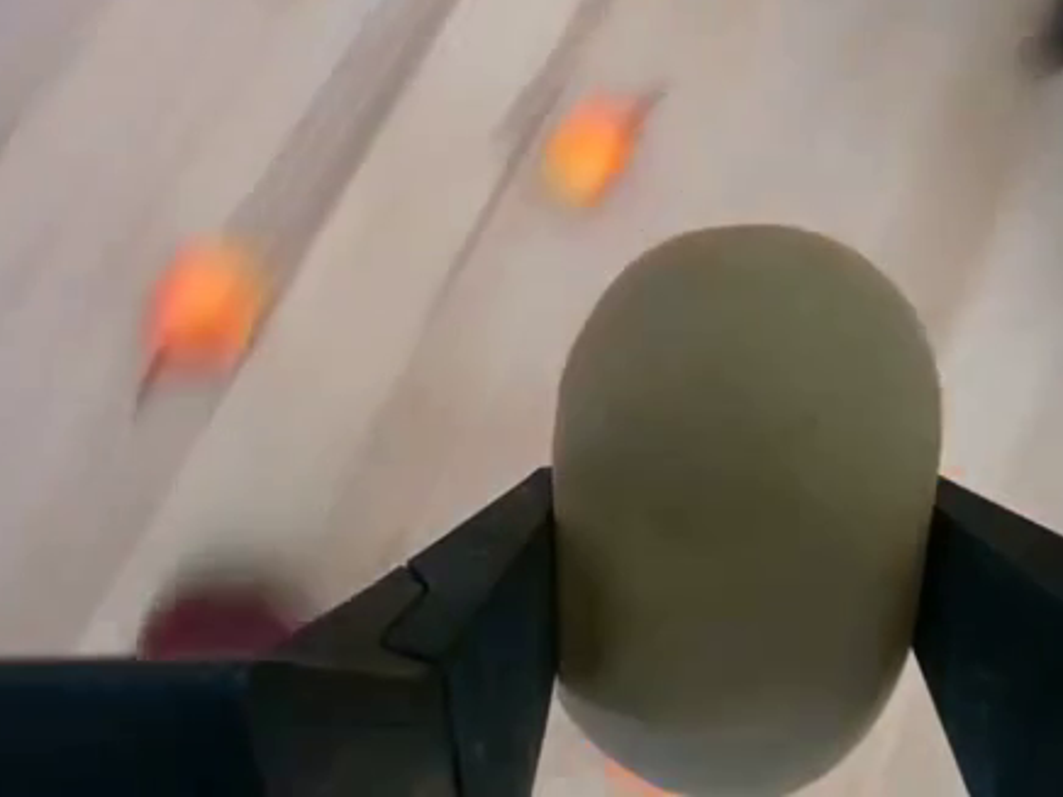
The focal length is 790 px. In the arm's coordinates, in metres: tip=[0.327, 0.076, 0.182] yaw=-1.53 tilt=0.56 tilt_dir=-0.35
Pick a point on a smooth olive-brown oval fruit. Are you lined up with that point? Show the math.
Smooth olive-brown oval fruit: pixel (747, 500)
Going straight down, the gripper lands at: (722, 497)
Error right in the picture ~ -0.006 m, ignoring height (the point only appears right of the landing spot because of the viewpoint)
Error up in the picture ~ -0.001 m
Picture right, in the arm's axes = (cos(yaw), sin(yaw)) = (cos(-1.53), sin(-1.53)) = (0.041, -0.999)
Picture up, in the arm's axes = (-sin(yaw), cos(yaw)) = (0.999, 0.041)
Move = error right * picture right + error up * picture up = -0.006 * (0.041, -0.999) + (-0.001) * (0.999, 0.041) = (-0.001, 0.006) m
New position = tip + move = (0.327, 0.076) + (-0.001, 0.006) = (0.326, 0.082) m
Distance to move = sqrt((-0.001)**2 + 0.006**2) = 0.006 m
Lined up (within 0.02 m)? 0.006 < 0.02, so yes
